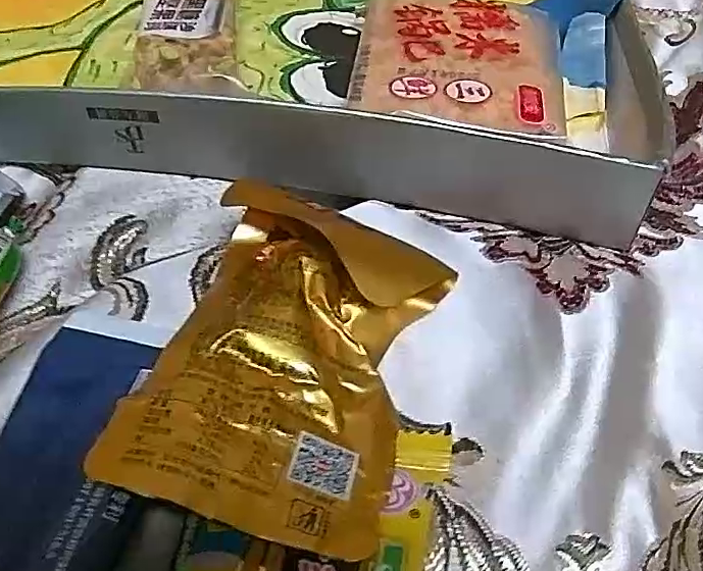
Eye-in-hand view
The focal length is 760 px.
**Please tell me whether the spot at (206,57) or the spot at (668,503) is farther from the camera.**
The spot at (206,57) is farther.

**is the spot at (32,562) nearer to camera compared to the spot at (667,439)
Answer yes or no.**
Yes.

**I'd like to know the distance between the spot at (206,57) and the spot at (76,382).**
Straight line: 13.4 cm.

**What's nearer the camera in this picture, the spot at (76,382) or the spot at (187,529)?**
The spot at (187,529), by the look of it.

